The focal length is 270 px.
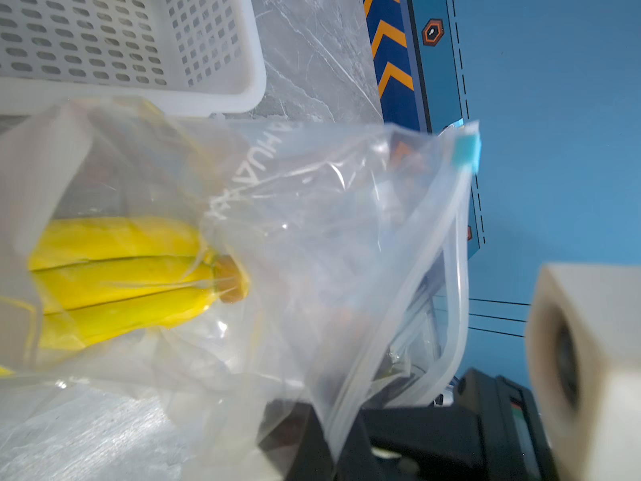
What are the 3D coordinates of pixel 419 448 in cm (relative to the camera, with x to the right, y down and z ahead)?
(3.7, 7.1, 9.8)

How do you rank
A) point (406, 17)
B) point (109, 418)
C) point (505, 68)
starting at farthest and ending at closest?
point (406, 17) > point (505, 68) > point (109, 418)

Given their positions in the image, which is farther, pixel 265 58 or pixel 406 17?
pixel 406 17

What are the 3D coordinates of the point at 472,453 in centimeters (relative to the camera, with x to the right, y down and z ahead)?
(5.6, 7.2, 9.6)

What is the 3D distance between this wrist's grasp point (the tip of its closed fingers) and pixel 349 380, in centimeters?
0.6

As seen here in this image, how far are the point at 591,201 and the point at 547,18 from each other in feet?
0.950

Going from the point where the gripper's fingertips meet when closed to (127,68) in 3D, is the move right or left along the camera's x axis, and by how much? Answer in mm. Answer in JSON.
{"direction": "left", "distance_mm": 185}

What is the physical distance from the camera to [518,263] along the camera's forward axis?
1.741 feet

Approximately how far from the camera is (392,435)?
10.2 cm

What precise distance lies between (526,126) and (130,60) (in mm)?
589

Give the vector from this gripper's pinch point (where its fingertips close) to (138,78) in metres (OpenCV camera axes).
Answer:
(-0.179, -0.195, 0.171)

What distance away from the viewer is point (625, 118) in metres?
0.379

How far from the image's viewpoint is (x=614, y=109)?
0.385 m

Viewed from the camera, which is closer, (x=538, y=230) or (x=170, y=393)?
(x=170, y=393)

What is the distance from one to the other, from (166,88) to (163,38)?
0.048 meters

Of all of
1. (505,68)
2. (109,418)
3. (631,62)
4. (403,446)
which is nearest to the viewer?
(403,446)

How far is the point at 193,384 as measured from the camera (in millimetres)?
267

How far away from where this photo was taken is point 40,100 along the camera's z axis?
0.147 meters

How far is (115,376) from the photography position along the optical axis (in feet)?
0.790

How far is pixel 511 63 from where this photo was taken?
1.499ft

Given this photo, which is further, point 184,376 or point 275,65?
point 275,65

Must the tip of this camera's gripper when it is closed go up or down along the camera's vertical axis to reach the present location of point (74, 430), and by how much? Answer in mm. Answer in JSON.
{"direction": "down", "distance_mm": 97}

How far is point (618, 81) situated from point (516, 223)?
243 millimetres

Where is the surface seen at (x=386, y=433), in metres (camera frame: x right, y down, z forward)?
(0.025, 0.069, 0.102)

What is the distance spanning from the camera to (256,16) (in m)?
0.361

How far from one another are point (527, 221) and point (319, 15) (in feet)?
1.701

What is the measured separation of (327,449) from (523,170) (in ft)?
1.945
